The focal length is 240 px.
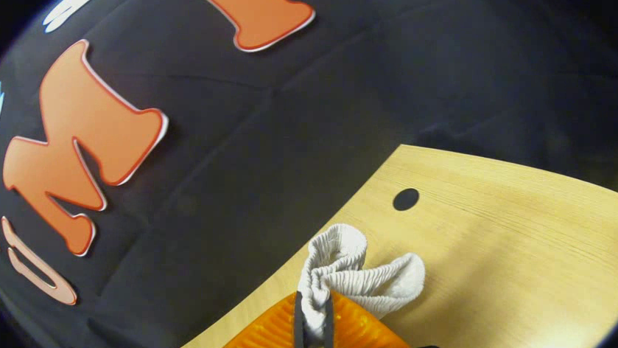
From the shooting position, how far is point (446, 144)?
52.3cm

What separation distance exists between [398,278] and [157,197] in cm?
39.9

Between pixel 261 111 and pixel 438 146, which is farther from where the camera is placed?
pixel 438 146

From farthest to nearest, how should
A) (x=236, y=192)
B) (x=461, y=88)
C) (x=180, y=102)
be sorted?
(x=461, y=88), (x=236, y=192), (x=180, y=102)

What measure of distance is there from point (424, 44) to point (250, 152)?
19.12 inches

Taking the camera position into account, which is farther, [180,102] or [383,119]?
[383,119]

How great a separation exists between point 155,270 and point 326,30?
65.2 cm

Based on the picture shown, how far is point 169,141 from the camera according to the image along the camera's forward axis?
0.338 m

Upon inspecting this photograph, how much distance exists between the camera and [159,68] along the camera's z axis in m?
0.289

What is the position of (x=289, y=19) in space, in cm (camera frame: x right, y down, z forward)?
(-3.2, -30.4, 32.5)

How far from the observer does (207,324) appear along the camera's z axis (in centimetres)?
49.4

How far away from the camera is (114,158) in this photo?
0.309 meters

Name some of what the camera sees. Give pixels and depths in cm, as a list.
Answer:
- bunched ribbed fabric [351, 268]: 15.2 cm

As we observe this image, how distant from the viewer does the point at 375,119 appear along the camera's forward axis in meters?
0.463

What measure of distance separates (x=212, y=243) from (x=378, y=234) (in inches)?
12.76

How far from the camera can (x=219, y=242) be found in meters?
0.434

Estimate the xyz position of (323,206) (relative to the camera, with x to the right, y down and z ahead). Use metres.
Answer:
(0.031, 0.078, 0.491)

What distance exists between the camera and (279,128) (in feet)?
1.303
